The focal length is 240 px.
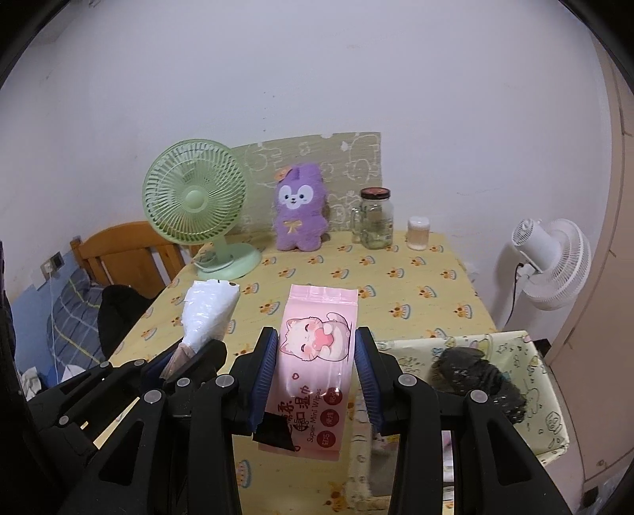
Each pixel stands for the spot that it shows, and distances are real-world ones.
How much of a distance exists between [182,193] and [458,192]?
68.3 cm

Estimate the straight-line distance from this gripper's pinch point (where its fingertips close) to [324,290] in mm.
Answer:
28

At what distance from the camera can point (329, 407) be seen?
0.329 feet

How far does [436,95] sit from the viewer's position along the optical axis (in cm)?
44.7

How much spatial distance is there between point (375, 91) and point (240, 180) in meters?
0.405

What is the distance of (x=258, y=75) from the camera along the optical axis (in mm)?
470

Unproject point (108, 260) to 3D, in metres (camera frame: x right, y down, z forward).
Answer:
(-0.975, -0.058, 0.843)

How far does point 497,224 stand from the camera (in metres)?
0.603

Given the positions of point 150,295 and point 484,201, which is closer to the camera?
point 484,201

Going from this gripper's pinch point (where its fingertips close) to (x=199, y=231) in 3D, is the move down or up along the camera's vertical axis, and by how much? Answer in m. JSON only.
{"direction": "up", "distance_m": 0.117}

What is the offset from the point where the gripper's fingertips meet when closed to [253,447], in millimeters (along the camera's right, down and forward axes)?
(-72, 165, 93)

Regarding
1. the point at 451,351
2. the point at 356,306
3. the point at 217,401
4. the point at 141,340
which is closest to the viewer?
the point at 217,401

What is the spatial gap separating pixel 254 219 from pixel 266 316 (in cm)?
38.2

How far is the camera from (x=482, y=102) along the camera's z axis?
1.384 feet

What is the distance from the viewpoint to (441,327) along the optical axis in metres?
0.346

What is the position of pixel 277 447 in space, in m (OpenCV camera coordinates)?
(-0.018, 0.083, 0.093)

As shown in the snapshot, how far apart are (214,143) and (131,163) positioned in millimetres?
549

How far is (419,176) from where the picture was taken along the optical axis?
1.900ft

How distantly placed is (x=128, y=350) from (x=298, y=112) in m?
0.671

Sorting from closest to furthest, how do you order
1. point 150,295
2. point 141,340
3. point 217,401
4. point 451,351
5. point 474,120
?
point 217,401, point 451,351, point 141,340, point 474,120, point 150,295

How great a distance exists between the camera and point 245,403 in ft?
0.228

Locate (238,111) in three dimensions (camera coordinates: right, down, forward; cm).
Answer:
(-20.6, -43.7, 53.0)

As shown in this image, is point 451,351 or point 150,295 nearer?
point 451,351

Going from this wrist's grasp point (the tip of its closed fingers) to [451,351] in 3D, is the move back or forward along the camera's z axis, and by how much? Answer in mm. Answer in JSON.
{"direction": "forward", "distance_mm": 61}

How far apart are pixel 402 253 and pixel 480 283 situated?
426mm

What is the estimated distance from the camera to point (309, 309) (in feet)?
0.423

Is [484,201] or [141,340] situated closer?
[141,340]
